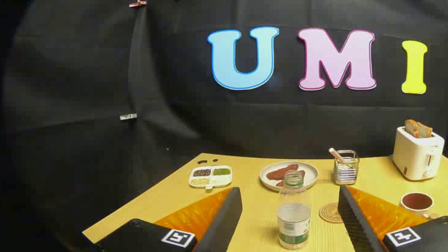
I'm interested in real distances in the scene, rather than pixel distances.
[request] Pixel (382,36) to pixel (312,27), how far? Roughly is fine. Tell me briefly.
[reply] Somewhere around 33 centimeters.
[request] Taking 40 centimeters as the threshold, is pixel (190,186) beyond it from the camera? (yes/no)
[reply] Yes.
[request] Estimate how far from the lens pixel (167,8) is. Roughly is fine. Tell me briefly.
[reply] The camera is 88 centimeters from pixel (167,8).
[request] What's the depth to pixel (225,25)? Roughly is fine. Tell me briefly.
[reply] Roughly 80 centimeters.
